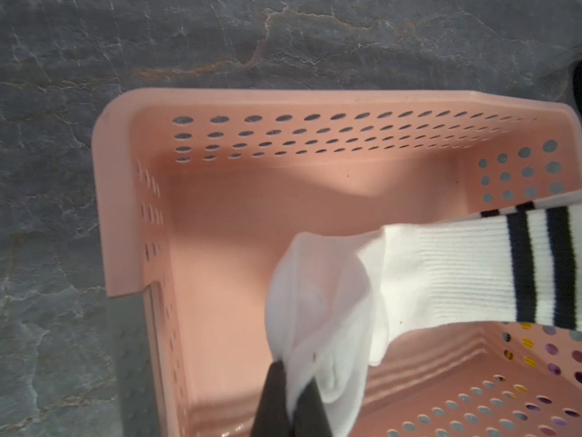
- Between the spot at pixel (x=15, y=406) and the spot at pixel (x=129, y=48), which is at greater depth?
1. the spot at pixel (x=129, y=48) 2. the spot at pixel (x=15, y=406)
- 1
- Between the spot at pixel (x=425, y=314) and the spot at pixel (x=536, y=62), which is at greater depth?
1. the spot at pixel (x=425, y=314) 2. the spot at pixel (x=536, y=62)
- 2
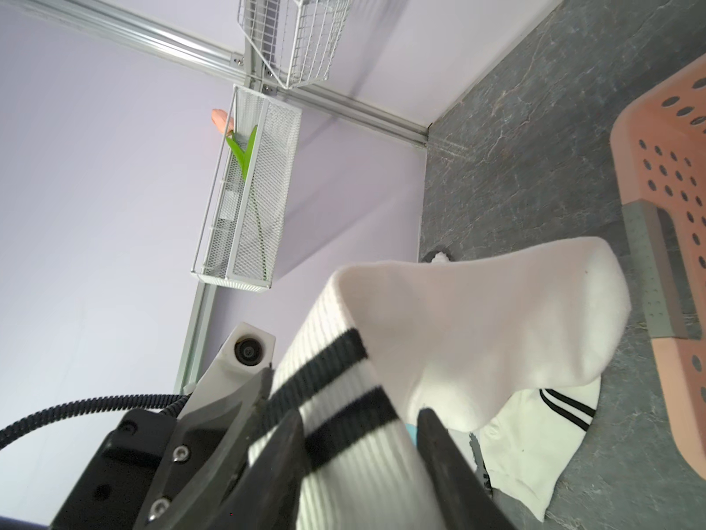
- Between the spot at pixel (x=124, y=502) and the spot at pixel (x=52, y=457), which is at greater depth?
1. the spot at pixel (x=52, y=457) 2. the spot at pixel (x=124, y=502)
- 1
